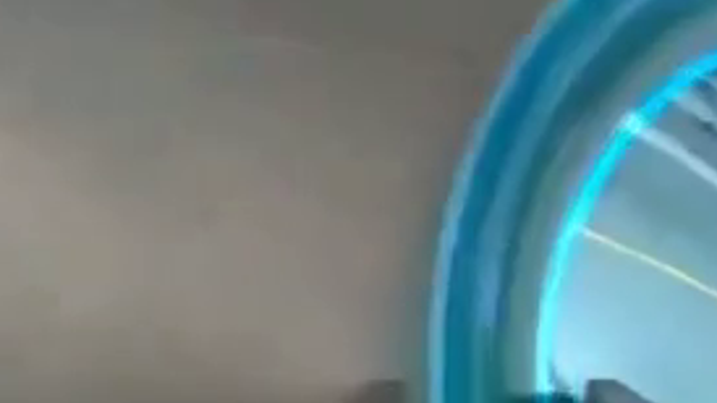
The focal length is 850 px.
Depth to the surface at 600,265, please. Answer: 5 in
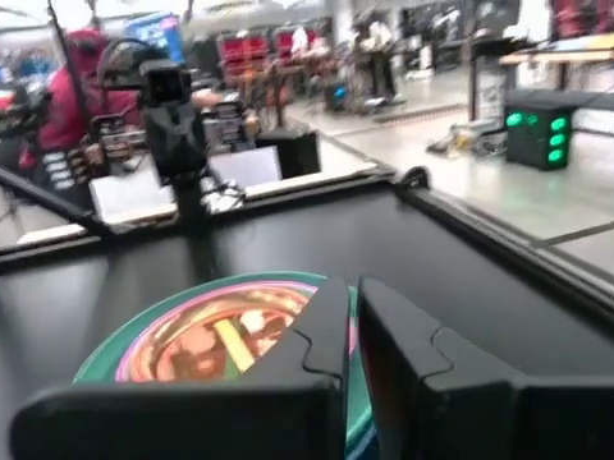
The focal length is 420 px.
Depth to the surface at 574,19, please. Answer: 118 in
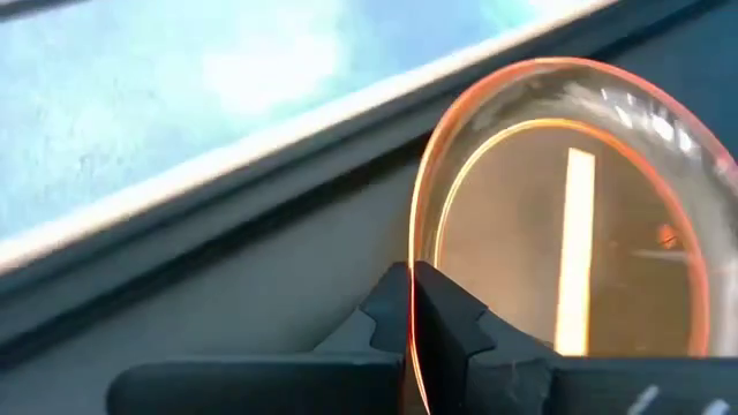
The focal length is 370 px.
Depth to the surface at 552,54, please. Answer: 6 in
